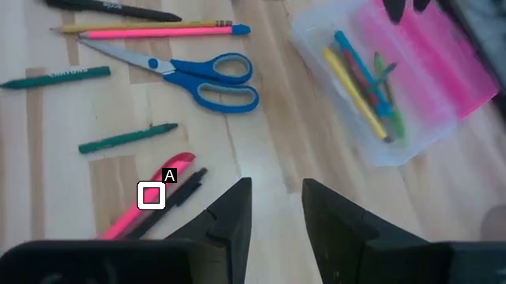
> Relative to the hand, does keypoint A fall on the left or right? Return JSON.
{"result": "left"}
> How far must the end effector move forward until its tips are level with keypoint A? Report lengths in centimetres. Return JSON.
{"result_cm": 10.1}
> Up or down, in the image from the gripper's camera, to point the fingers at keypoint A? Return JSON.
{"result": "down"}
